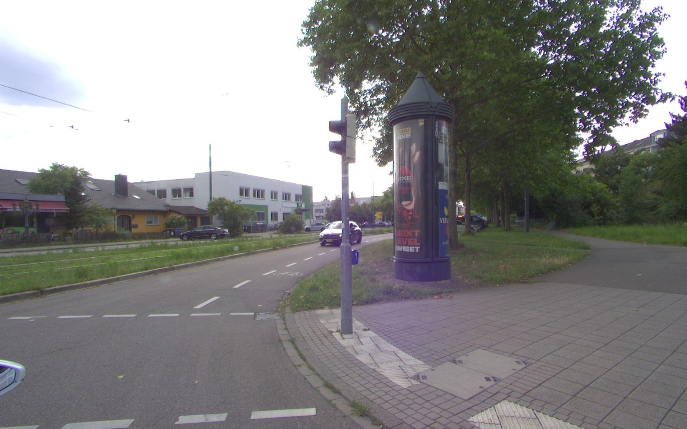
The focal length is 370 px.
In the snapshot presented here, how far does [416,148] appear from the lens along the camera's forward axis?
9294mm

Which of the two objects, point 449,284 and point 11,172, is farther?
point 11,172

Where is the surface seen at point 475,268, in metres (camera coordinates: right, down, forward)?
(4.16, 1.65, 11.42)

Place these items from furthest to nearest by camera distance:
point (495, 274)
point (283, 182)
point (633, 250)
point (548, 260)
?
1. point (283, 182)
2. point (633, 250)
3. point (548, 260)
4. point (495, 274)

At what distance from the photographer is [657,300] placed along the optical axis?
6.96m

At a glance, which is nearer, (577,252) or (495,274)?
(495,274)

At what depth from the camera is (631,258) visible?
14063 mm

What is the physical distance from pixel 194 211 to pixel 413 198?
46314mm

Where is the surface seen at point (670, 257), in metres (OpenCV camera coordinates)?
(12.67, 1.60, 13.94)

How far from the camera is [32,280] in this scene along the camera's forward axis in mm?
8893

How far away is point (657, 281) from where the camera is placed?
9.10 meters

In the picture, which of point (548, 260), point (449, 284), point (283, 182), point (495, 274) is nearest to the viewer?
point (449, 284)

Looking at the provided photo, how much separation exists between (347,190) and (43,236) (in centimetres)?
3368

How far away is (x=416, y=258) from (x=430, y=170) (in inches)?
85.9

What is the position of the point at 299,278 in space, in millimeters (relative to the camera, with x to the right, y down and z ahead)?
(-1232, 1735, 10264)

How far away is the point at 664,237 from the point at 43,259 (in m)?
31.0

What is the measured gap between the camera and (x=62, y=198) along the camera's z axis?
111 ft

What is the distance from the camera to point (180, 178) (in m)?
60.0

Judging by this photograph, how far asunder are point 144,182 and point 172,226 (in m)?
25.1

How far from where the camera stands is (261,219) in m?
65.0

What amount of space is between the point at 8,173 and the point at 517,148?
49.2m

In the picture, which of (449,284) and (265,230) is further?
(265,230)

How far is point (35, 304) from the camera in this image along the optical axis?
6.80m
